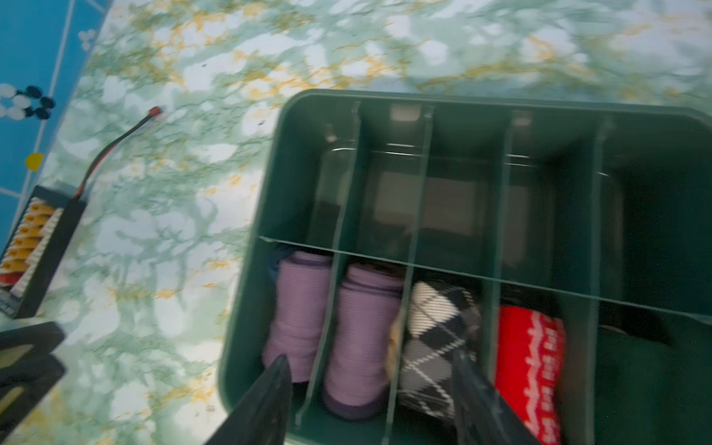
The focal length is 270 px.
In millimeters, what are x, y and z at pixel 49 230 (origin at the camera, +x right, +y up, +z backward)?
(-376, -9, -357)

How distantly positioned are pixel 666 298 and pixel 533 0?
0.297 meters

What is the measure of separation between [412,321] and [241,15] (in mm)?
424

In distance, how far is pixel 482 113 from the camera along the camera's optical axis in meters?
0.196

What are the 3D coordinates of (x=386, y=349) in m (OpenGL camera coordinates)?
(0.024, -0.089, -0.204)

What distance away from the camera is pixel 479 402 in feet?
0.238

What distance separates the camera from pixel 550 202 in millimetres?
241

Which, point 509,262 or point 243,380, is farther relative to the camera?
point 509,262

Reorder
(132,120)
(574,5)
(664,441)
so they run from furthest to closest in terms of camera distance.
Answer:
(132,120), (574,5), (664,441)

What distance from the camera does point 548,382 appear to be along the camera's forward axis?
175 millimetres

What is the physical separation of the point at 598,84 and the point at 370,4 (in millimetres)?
263

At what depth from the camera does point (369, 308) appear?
20.4 centimetres

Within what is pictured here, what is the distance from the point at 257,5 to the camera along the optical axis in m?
0.367

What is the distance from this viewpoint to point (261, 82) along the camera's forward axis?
344 mm

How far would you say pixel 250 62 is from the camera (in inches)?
13.92

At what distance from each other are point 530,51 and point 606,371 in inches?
11.02

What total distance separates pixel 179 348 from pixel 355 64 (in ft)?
1.174

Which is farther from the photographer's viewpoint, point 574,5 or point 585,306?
point 574,5

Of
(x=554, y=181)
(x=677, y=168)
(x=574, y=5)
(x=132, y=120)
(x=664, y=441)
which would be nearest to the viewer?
(x=664, y=441)

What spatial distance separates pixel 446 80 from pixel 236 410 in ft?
1.033

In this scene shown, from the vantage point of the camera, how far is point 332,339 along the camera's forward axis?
21.0 cm

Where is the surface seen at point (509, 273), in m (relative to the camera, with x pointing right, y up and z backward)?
(0.139, -0.043, -0.240)

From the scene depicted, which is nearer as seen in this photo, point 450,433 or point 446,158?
point 450,433
